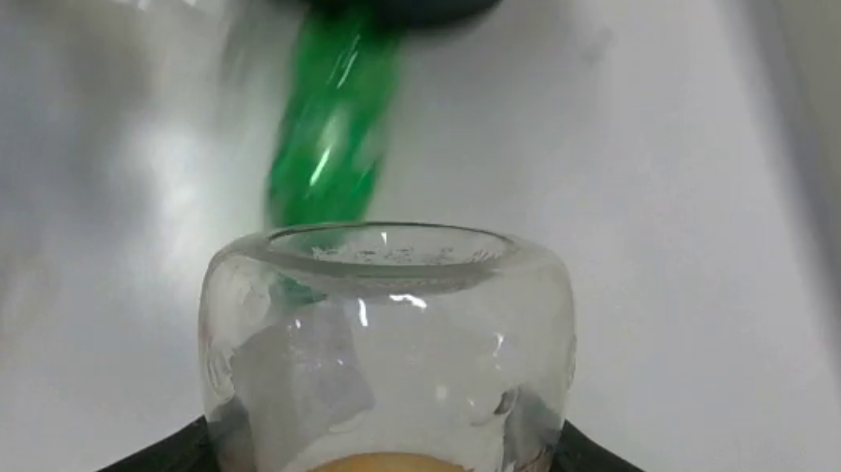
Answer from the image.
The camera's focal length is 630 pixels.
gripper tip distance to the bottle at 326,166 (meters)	0.214
